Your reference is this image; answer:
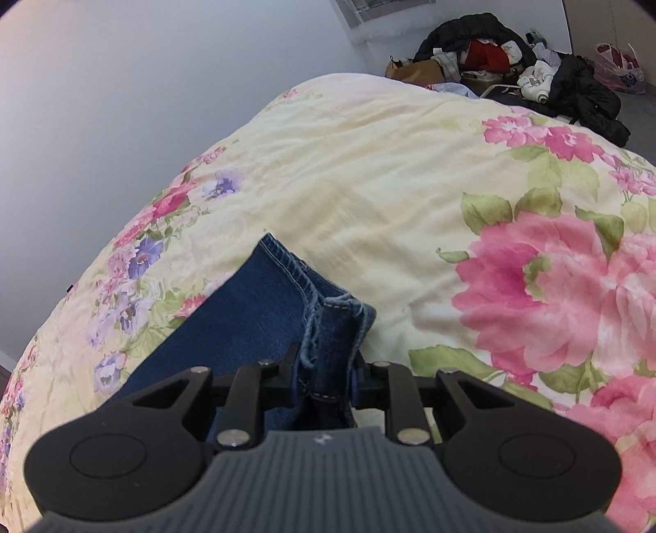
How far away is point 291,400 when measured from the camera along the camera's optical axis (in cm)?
9.3

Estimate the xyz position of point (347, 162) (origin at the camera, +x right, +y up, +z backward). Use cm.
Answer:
(2.6, 13.2, -34.2)

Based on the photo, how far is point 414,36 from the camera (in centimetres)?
153.4

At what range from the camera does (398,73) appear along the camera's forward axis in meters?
1.430

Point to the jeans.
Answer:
[263, 299]

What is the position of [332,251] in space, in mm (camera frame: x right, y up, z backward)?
(7, 22, -278)

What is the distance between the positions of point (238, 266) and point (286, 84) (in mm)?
1610

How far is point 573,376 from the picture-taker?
0.132 m

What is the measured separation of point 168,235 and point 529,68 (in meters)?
2.007

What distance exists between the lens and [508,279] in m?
0.186

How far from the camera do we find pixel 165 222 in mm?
508

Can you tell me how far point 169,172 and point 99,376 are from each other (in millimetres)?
1523

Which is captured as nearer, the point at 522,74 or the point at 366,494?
the point at 366,494

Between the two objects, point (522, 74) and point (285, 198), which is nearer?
point (285, 198)

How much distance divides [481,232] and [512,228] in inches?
1.04

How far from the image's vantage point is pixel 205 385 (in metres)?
0.081

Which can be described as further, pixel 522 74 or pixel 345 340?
pixel 522 74

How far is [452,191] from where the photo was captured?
242 millimetres
